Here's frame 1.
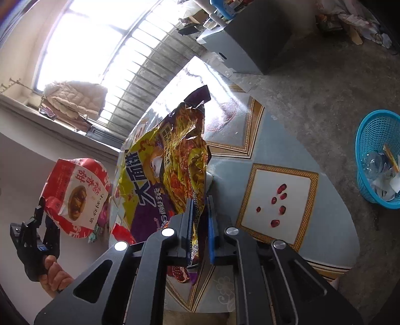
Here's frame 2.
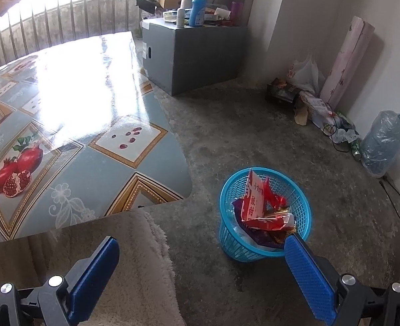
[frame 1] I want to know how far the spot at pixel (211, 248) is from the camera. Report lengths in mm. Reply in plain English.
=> I'd estimate 71 millimetres.
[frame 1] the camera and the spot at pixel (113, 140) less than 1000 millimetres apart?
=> no
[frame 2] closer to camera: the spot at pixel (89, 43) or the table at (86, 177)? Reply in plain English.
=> The table at (86, 177) is the nearer one.
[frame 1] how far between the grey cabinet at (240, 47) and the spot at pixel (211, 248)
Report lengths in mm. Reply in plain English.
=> Estimated: 963 millimetres.
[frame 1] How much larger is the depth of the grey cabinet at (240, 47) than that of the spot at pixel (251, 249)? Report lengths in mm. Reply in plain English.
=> by 608 millimetres
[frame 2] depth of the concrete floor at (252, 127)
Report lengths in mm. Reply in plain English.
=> About 1036 millimetres.
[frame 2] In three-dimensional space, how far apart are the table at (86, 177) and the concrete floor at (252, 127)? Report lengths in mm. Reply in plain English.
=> I get 962 millimetres.
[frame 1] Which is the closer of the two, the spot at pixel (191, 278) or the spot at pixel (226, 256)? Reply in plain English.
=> It's the spot at pixel (226, 256).
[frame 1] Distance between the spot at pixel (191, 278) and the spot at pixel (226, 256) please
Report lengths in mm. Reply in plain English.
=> Looks like 129 millimetres.
